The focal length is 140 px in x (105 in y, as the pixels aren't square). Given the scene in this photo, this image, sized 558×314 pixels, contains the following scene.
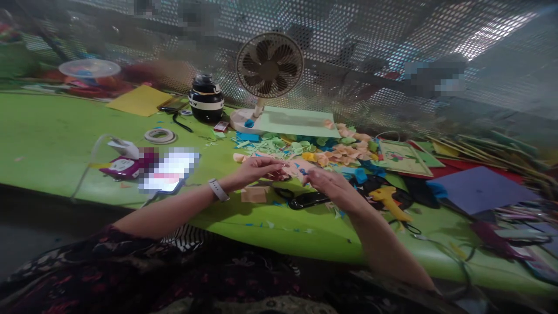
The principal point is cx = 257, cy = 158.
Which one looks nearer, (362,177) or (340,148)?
(362,177)

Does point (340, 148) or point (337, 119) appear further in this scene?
point (337, 119)

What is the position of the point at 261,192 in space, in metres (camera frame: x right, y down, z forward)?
(0.009, 0.115, 0.343)

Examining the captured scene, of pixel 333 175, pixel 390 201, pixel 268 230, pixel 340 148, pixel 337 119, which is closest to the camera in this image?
pixel 333 175

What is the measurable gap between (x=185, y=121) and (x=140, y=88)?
0.283 metres

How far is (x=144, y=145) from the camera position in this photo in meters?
0.396

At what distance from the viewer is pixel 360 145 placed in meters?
0.504

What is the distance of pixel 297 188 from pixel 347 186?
169 mm

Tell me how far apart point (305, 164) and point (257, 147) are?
0.177 meters

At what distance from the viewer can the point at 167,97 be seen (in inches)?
22.67

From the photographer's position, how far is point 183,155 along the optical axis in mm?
380

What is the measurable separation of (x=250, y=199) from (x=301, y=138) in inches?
13.79

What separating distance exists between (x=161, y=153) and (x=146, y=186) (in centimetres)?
15.7

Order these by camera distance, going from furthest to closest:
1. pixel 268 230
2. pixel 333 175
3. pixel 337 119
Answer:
1. pixel 337 119
2. pixel 268 230
3. pixel 333 175

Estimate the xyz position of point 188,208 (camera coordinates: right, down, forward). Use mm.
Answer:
(-124, 118, 245)

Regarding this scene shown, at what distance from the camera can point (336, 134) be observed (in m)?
0.488

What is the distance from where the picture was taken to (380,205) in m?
0.390

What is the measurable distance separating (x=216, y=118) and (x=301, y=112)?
13.96 inches

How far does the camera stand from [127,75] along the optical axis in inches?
21.23

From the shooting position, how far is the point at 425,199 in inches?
16.85

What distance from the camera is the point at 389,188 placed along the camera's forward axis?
0.413 metres

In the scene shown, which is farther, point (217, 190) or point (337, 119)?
point (337, 119)

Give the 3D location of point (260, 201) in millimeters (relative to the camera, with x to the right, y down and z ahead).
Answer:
(6, 136, 327)
